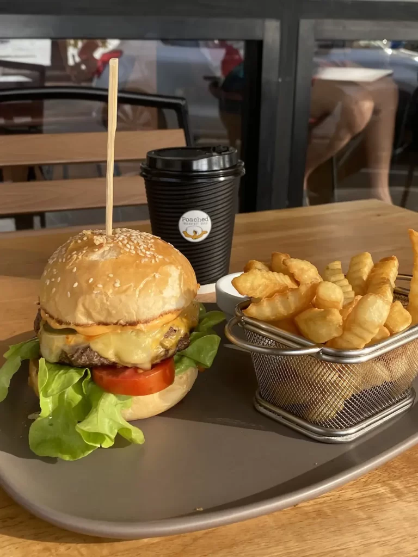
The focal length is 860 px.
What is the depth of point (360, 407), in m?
0.55
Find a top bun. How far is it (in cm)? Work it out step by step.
Pixel: (115, 282)
Endpoints: (41, 287), (194, 276)
Span in the image = sqrt((194 - 41)^2 + (287 - 276)^2) = 153 px
True span: about 10.4 cm
Distance from the camera = focal length * true span / span in the image = 860 * 10.4 / 153 = 58.5 cm
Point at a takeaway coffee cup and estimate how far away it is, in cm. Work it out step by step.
Pixel: (195, 203)
Endpoints: (183, 147), (211, 282)
Span in the image = sqrt((211 - 183)^2 + (282 - 147)^2) = 138 px
True span: about 11.8 cm
Distance from the camera = focal length * true span / span in the image = 860 * 11.8 / 138 = 73.5 cm
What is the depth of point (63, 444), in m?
0.52
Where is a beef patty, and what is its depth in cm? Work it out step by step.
Pixel: (93, 356)
Endpoints: (37, 333), (186, 347)
Span in the image = sqrt((186 - 37)^2 + (347 - 333)^2) = 150 px
True span: about 10.0 cm
Distance from the camera = focal length * true span / span in the image = 860 * 10.0 / 150 = 57.3 cm
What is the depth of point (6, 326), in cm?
70.5
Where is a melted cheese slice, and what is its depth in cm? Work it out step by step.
Pixel: (122, 342)
Endpoints: (41, 348), (196, 323)
Span in the image = sqrt((196 - 41)^2 + (348 - 323)^2) = 157 px
True span: about 10.6 cm
Distance from the camera = focal length * true span / span in the image = 860 * 10.6 / 157 = 58.1 cm
